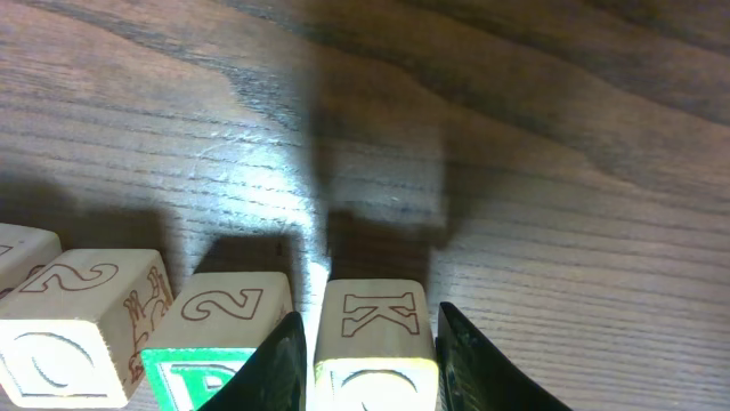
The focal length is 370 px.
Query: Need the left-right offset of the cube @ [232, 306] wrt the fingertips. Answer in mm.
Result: 34 millimetres left
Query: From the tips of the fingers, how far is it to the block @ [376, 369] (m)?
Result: 0.010 metres
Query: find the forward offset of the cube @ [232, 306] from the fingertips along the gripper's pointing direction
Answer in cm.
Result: 0.6 centimetres
